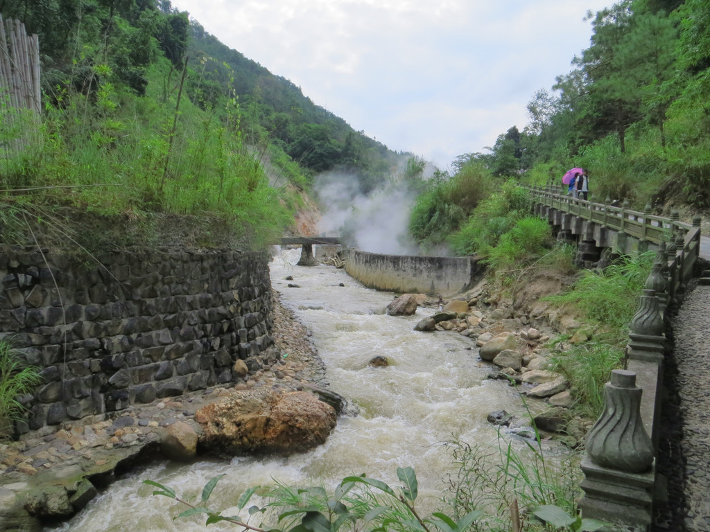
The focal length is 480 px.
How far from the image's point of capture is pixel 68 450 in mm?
4742

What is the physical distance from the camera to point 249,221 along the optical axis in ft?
24.6

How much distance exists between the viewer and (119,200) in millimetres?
5750

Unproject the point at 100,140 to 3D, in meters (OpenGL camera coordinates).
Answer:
(-3.13, 1.54, -5.88)

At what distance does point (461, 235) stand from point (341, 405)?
13.2 m

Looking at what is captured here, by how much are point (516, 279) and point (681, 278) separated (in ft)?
18.9

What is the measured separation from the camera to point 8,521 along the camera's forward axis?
3.78 meters

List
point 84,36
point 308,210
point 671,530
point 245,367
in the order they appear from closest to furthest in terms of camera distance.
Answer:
point 671,530, point 245,367, point 84,36, point 308,210

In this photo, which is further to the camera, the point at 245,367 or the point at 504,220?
the point at 504,220

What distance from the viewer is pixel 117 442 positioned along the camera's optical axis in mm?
4984

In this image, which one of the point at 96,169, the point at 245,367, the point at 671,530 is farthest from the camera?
the point at 245,367

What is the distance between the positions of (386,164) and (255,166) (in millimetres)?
39023

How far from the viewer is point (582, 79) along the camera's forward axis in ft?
98.0

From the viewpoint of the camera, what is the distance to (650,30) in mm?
20062

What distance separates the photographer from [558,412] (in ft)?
20.0

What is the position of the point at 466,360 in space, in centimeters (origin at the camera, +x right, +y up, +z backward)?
(214, -181, -915)

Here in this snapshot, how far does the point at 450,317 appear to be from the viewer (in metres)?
12.4

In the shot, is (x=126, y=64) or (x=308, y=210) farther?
(x=308, y=210)

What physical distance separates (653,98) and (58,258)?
20.6 metres

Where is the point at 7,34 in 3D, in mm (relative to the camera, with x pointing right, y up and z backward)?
(-4723, 3147, -6500)

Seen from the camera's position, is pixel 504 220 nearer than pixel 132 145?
No

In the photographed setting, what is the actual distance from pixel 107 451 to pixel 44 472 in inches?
22.4

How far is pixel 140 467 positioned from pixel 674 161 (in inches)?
640
